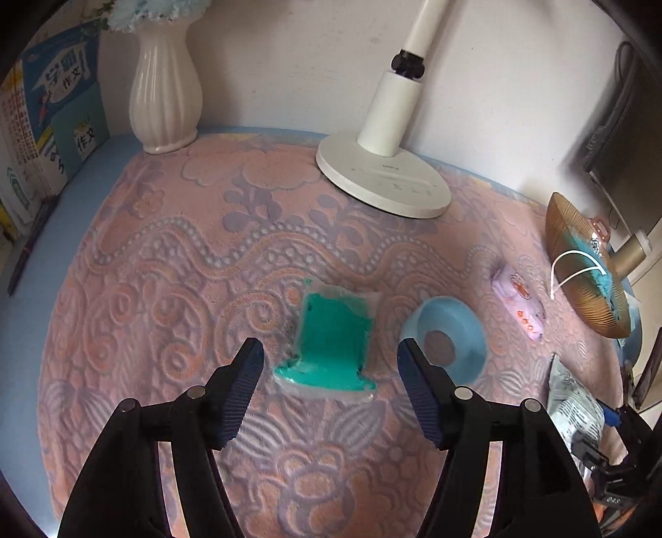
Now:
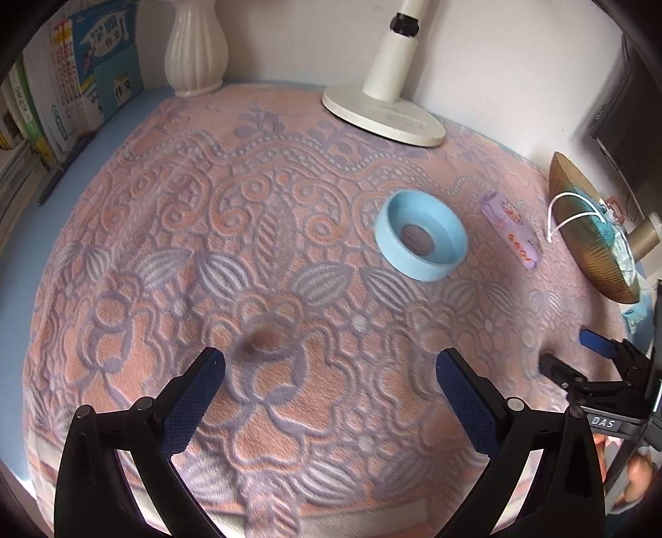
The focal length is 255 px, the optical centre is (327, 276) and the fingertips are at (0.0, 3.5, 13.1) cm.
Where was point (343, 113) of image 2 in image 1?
[345, 184]
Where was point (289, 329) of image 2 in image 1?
[333, 475]
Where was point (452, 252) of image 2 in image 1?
[472, 354]
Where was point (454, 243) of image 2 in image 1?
[474, 346]
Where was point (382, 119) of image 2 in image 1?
[389, 190]
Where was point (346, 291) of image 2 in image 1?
[381, 428]
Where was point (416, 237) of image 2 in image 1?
[437, 345]
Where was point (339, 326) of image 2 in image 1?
[378, 461]
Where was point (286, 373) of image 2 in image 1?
[337, 510]
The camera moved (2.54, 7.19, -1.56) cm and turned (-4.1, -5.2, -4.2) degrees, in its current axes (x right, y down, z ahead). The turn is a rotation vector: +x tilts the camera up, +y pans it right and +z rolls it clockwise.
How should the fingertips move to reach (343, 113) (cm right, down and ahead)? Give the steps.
Match in image 1: (345, 184)
Lens distortion: too large to triangulate
Depth ≈ 22.1 cm
Right of the camera ≈ 1.5 cm
Down from the camera ≈ -16.6 cm
Offset = (right, down, depth) - fingertips = (1.5, -16.6, 22.1) - (0.0, 3.5, 13.1) = (1.5, -20.1, 9.0) cm
Would closing now pinch that exact spot? no
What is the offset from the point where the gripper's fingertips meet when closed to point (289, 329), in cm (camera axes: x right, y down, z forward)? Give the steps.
Match in image 1: (333, 475)
Lens distortion: too large to triangulate
Depth ≈ 12.9 cm
Right of the camera = (x - centre x) · depth / focal length = (289 - 327) · 12.9 / 255 = -1.9 cm
Down from the camera = (y - centre y) · depth / focal length = (329 - 276) · 12.9 / 255 = 2.7 cm
Offset = (right, down, depth) - fingertips = (-1.9, 2.7, 12.9) - (0.0, 3.5, 13.1) = (-1.9, -0.8, -0.2) cm
Would closing now pinch that exact spot? yes
